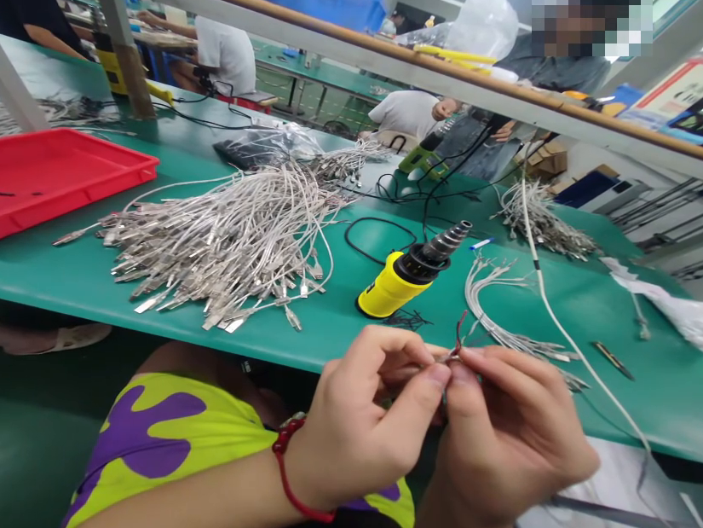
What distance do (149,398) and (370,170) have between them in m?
1.042

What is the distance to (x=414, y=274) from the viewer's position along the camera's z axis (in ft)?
1.281

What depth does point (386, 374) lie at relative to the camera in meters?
0.198

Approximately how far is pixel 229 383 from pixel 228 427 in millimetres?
222

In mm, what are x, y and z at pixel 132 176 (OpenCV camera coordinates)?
(-477, -254, 541)

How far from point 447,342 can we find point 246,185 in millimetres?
576

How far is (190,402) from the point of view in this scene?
45.5 centimetres

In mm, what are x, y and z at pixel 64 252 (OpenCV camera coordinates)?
(-490, -27, 433)

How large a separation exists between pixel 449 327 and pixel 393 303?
0.177 metres

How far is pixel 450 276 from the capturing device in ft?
2.287

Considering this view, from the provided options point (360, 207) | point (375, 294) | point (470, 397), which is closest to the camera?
point (470, 397)

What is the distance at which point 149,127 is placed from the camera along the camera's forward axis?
30.60 inches

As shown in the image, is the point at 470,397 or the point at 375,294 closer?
the point at 470,397

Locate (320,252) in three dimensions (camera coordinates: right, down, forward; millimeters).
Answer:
(-70, -37, 596)

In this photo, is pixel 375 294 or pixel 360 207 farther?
pixel 360 207

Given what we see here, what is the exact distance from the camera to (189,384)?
1.619 feet

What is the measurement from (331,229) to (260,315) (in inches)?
13.04

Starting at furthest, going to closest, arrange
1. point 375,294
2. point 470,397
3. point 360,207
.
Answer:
point 360,207, point 375,294, point 470,397

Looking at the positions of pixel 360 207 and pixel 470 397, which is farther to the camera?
pixel 360 207

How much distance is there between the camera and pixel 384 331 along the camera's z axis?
171 millimetres

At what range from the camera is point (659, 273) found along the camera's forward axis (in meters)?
1.080

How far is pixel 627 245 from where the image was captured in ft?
4.230

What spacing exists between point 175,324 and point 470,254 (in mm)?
735
